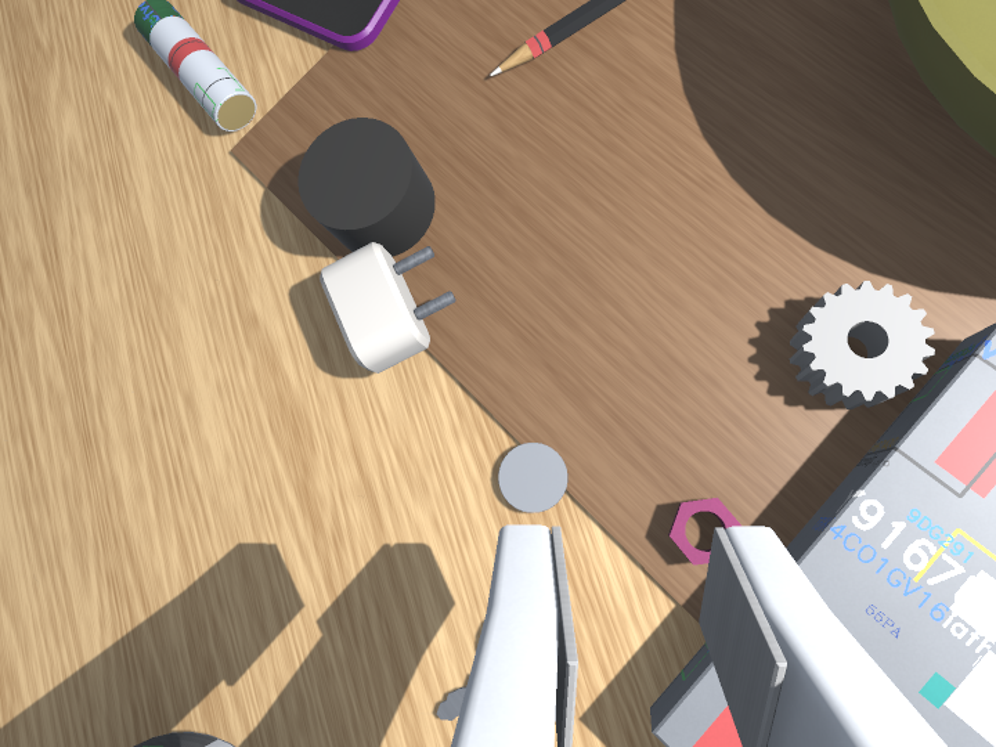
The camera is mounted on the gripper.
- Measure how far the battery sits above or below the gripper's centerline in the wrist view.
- up by 83 mm
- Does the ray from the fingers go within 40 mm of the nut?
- no
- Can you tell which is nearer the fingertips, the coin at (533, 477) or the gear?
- the coin
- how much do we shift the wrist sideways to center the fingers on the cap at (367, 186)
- left by 70 mm
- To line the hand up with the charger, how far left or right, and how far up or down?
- left by 65 mm, then up by 10 mm
